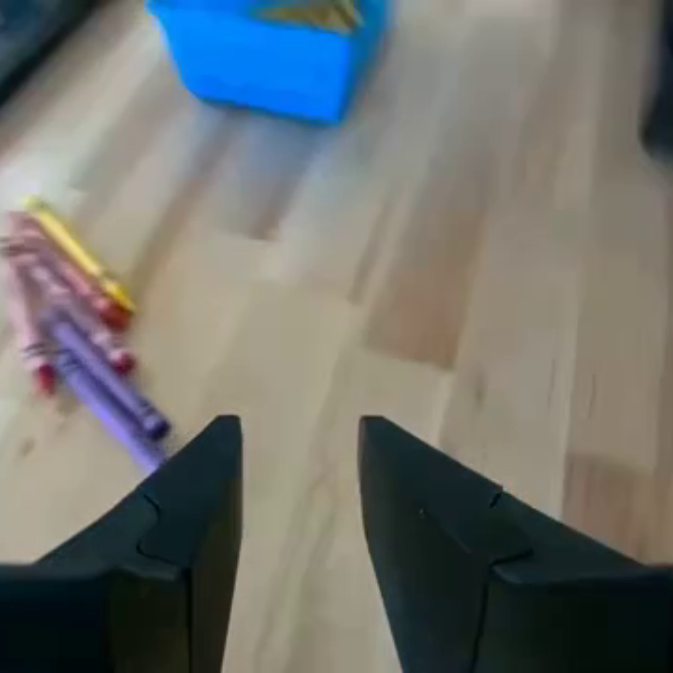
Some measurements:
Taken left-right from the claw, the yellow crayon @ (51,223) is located 11.0 cm to the left.
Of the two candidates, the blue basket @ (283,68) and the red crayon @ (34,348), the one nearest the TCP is the red crayon.
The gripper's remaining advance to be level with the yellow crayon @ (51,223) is 20.1 cm.
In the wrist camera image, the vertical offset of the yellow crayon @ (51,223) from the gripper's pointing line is 0.9 cm up.
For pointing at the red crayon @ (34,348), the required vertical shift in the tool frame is down.
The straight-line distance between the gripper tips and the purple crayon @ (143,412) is 13.3 cm.
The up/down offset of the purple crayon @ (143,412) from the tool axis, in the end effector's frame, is 4.9 cm down.
